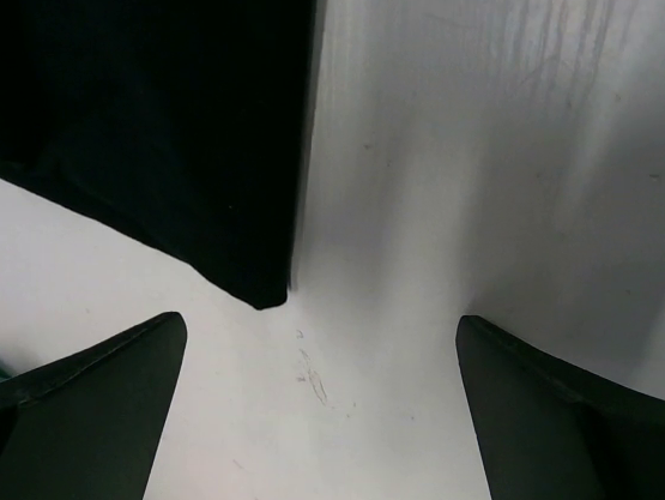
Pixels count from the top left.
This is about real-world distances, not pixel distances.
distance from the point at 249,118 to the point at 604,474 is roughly 13.4 cm
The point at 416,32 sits 12.3 cm from the camera.
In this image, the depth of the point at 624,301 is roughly 12.2 cm.
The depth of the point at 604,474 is 6.5 cm.
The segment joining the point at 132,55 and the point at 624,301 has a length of 17.4 cm.
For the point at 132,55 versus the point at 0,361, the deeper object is the point at 0,361.
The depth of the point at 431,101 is 12.8 cm.
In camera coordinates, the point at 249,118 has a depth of 15.4 cm.
